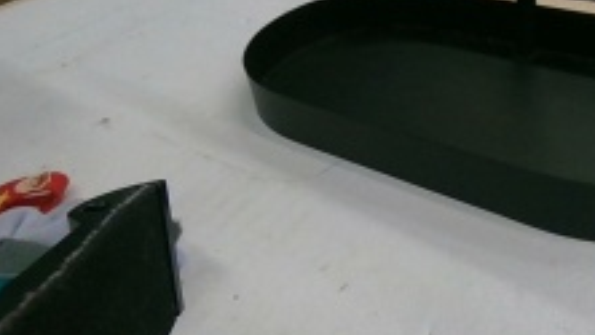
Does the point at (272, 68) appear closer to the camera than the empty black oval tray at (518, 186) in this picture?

no

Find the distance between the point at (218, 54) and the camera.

Depth: 443 millimeters.

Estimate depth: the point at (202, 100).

The depth is 390 millimeters.

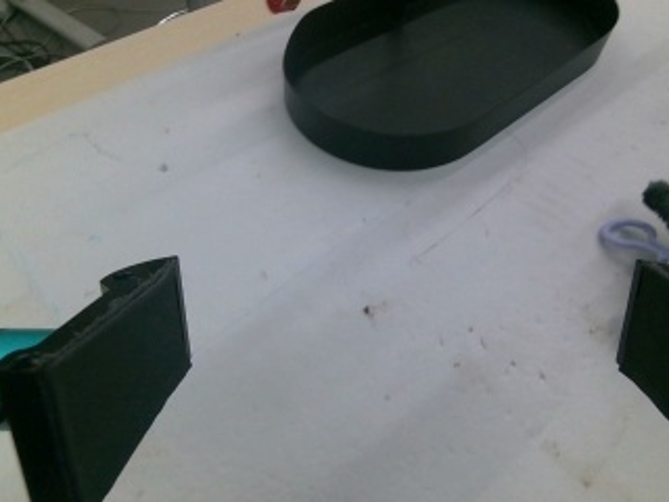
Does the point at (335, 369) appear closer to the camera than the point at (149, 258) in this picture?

yes

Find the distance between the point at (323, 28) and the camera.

Depth: 341 millimeters.

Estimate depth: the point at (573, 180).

The depth is 280 millimeters.

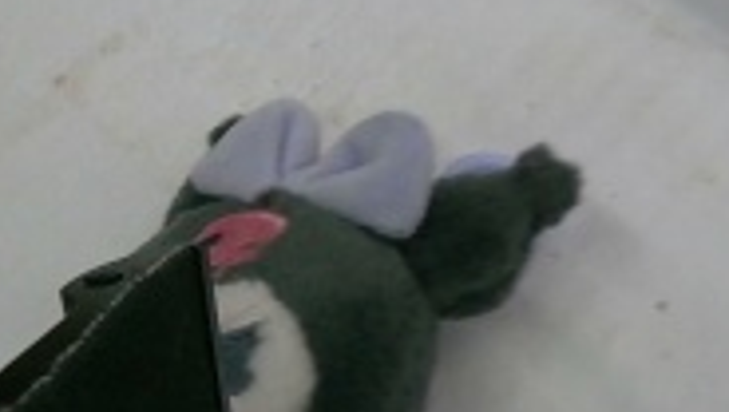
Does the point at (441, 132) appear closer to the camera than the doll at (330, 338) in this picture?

no

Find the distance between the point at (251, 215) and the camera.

Depth: 162 millimeters.

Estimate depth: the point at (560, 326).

The depth is 185 millimeters.

